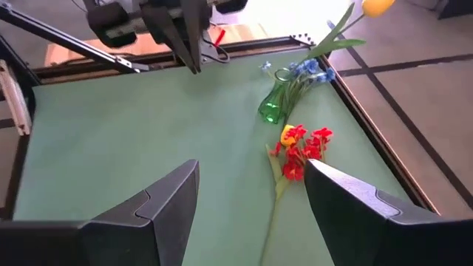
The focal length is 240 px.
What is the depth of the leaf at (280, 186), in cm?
50.5
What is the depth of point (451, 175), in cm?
149.9
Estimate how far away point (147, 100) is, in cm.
57.5
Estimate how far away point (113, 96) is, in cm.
57.1
